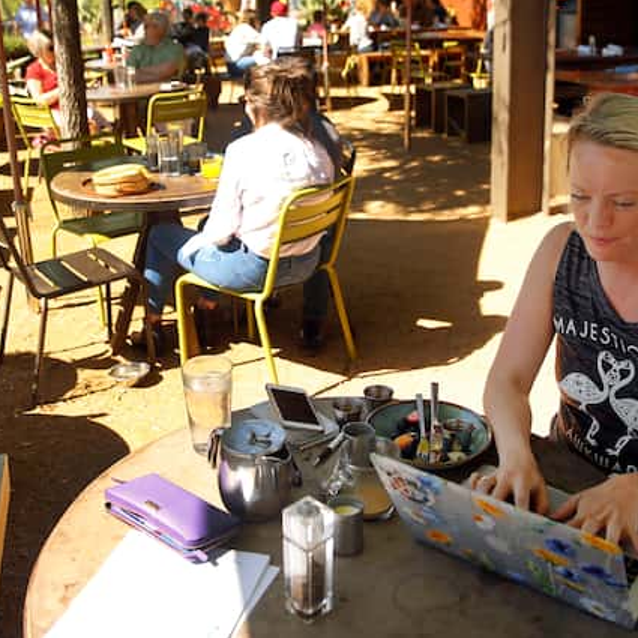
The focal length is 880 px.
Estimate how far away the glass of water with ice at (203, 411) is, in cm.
182.2
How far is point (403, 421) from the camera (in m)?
1.80
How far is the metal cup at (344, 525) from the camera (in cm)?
147.1
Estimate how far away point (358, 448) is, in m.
1.69
